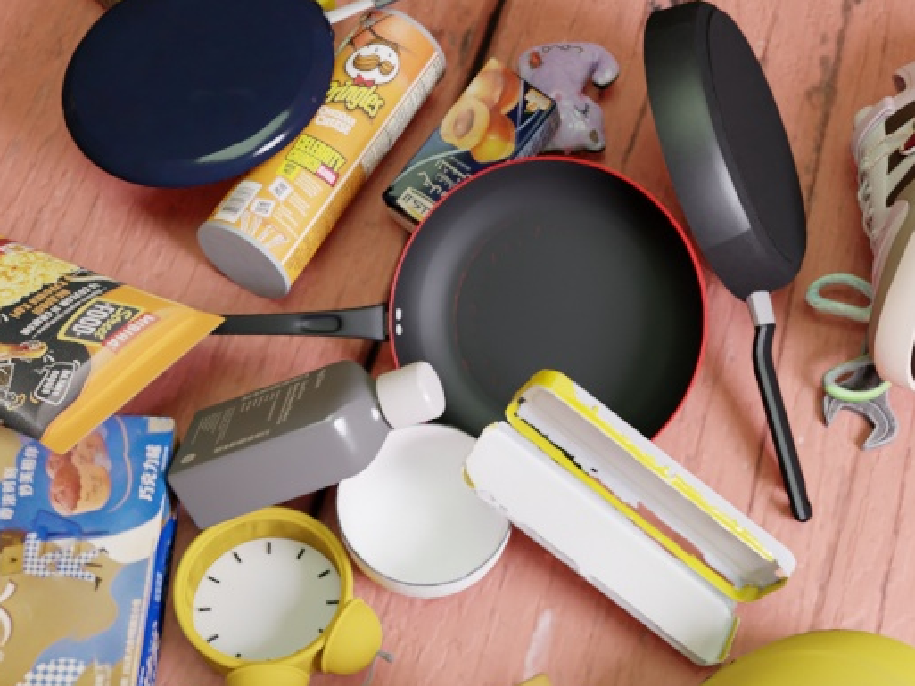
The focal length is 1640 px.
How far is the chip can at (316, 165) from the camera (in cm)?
116.6
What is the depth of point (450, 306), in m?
1.058
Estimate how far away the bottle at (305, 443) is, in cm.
104.2
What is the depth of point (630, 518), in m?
0.983
